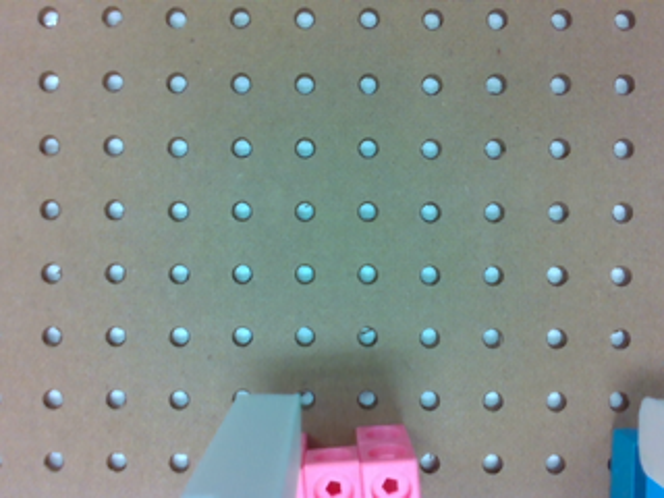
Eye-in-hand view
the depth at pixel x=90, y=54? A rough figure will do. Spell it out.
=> Two hundred fifty-two millimetres
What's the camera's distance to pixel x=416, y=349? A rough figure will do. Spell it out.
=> Two hundred fifty-six millimetres
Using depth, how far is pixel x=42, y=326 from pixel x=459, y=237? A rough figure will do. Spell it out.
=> One hundred seventy millimetres
